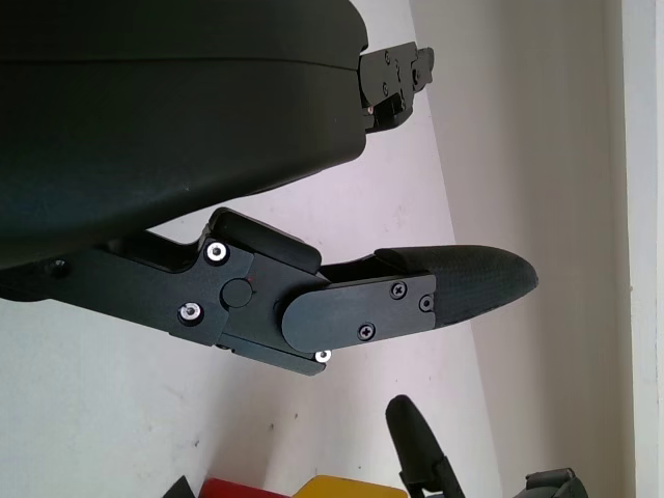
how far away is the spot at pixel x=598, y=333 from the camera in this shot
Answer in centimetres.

40.0 centimetres

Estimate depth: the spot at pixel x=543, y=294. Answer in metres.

0.415 metres

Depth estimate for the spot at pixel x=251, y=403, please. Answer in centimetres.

20.1 centimetres

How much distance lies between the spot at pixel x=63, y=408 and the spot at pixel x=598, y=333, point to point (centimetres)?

44.3 centimetres

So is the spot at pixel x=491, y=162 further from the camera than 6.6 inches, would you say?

yes

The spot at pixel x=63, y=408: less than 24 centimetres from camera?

yes

